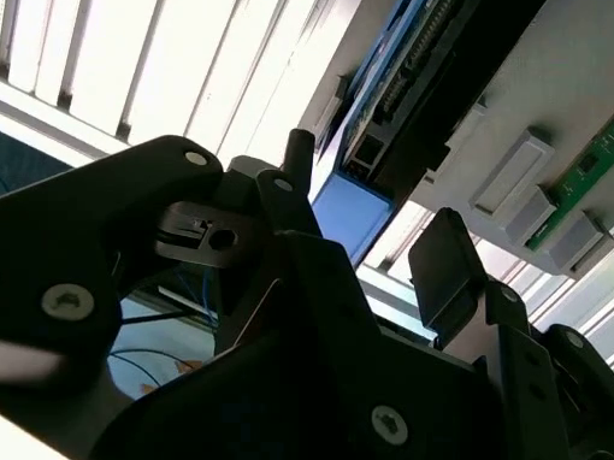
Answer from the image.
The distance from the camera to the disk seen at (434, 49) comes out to 119 millimetres.
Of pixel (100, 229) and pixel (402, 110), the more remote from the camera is pixel (402, 110).
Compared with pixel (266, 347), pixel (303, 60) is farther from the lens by 197 millimetres.
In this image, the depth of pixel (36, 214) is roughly 78 millimetres.
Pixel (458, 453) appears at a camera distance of 71 millimetres.
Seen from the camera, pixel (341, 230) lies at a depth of 144 millimetres.
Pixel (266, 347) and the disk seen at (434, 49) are 86 millimetres apart.
